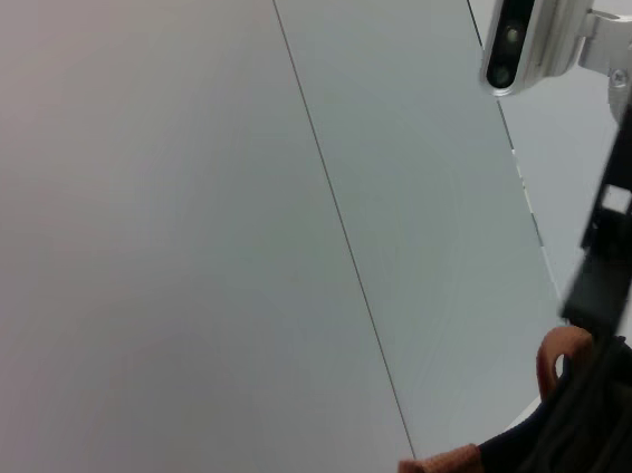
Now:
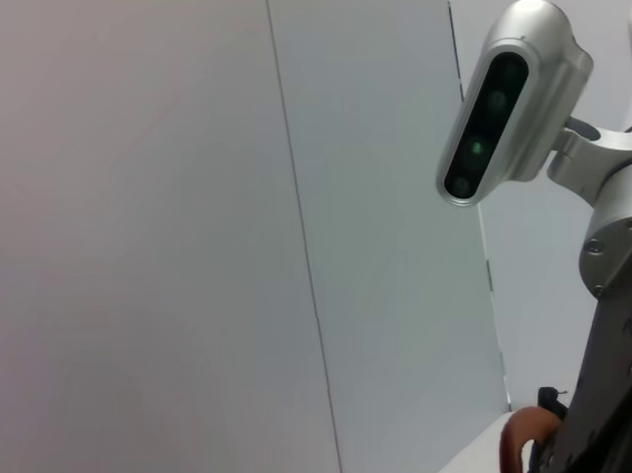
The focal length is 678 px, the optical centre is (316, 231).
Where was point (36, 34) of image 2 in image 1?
[52, 49]
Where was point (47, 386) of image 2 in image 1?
[110, 375]
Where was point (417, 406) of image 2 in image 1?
[478, 363]
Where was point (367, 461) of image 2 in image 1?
[434, 420]
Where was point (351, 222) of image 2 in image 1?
[384, 190]
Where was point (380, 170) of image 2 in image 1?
[407, 135]
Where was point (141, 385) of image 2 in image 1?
[199, 366]
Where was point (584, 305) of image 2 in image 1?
out of view
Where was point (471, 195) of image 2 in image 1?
moved
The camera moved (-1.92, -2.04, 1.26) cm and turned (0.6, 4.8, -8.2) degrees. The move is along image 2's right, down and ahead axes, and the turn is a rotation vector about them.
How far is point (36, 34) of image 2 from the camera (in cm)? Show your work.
Same point in image 1: (52, 49)
Lens distortion: small
With the camera's turn undone = (52, 49) rotated by (-0.6, -4.8, 8.2) degrees = (15, 9)
Shift in y = 9 − 34 = -25 px
Pixels from centre = 9 − 231 = -222 px
Depth = (focal length × move down − pixels from centre × move ahead) ÷ shift = (678 × (-2.04) − (-222) × 1.26) ÷ (-25) = (-1383.12 − (-279.72)) ÷ (-25) = -1103.4 ÷ (-25) = 44.1 cm
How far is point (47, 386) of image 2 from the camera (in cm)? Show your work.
Same point in image 1: (110, 375)
Lens distortion: small
With the camera's turn undone = (110, 375) rotated by (-0.6, -4.8, 8.2) degrees = (26, 351)
Shift in y = 351 − 386 = -35 px
Pixels from centre = 351 − 231 = 120 px
Depth = (focal length × move down − pixels from centre × move ahead) ÷ shift = (678 × (-2.04) − 120 × 1.26) ÷ (-35) = (-1383.12 − 151.2) ÷ (-35) = -1534.32 ÷ (-35) = 43.8 cm
